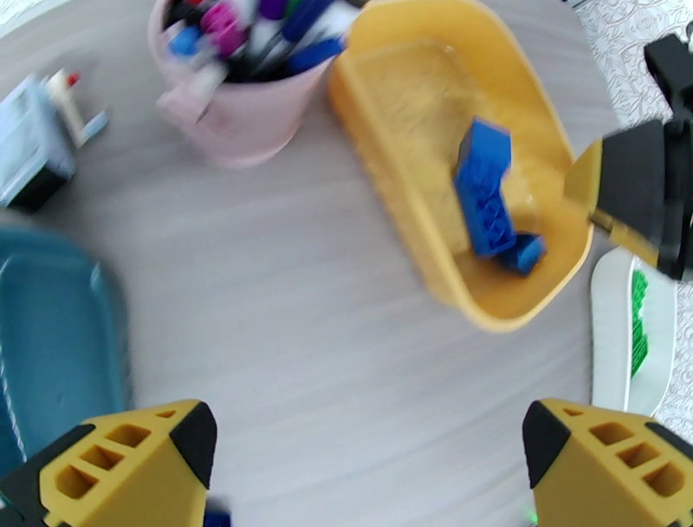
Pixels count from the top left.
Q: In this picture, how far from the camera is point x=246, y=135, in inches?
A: 7.1 in
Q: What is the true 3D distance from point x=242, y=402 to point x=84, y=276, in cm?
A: 13.9 cm
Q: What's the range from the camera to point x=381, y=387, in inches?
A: 10.3 in
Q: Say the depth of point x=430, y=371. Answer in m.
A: 0.276 m
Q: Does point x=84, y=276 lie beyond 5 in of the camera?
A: yes
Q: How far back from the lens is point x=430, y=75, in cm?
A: 28.3 cm
